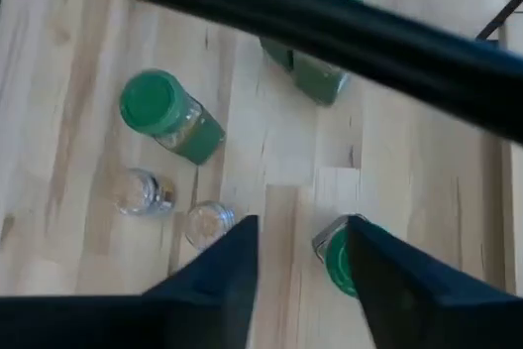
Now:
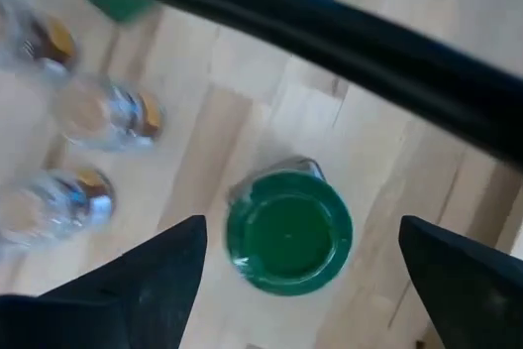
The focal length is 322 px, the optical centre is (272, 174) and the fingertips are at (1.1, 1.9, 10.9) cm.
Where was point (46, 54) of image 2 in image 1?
[163, 198]
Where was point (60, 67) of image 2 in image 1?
[169, 203]
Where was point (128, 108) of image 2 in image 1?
[228, 217]
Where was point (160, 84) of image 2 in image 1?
[234, 193]
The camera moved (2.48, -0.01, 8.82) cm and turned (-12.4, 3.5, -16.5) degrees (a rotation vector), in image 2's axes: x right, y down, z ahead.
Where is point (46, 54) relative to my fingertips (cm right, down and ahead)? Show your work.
In image 1: (163, 198)
Lens distortion: small
Corrected for the turn = (163, 198) rotated by (12.4, -3.5, 16.5) degrees = (146, 92)
Shift in x = 146 - 46 = 100 px
Pixels from centre = 146 - 272 = -126 px
Depth = (focal length * move right - pixels from centre * move ahead) / shift = (322 * 2.48 - (-126) * 8.82) / 100 = (798.56 - (-1111.32)) / 100 = 1909.88 / 100 = 19.1 cm
Right of the camera ~ -13.6 cm
Down from the camera ~ -7.2 cm
Offset = (right, down, depth) - fingertips = (-13.6, -7.2, 19.1) - (1.1, 1.9, 10.9) = (-14.7, -9.1, 8.2) cm
Between the fingers? no
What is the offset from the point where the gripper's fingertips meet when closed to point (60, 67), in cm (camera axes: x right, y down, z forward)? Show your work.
In image 1: (169, 203)
Lens distortion: small
Corrected for the turn = (169, 203) rotated by (12.4, -3.5, 16.5) degrees = (151, 99)
Shift in x = 151 - 60 = 91 px
Pixels from centre = 151 - 272 = -121 px
Depth = (focal length * move right - pixels from centre * move ahead) / shift = (322 * 2.48 - (-121) * 8.82) / 91 = (798.56 - (-1067.22)) / 91 = 1865.78 / 91 = 20.5 cm
Right of the camera ~ -13.7 cm
Down from the camera ~ -6.8 cm
Offset = (right, down, depth) - fingertips = (-13.7, -6.8, 20.5) - (1.1, 1.9, 10.9) = (-14.8, -8.7, 9.6) cm
Between the fingers? no
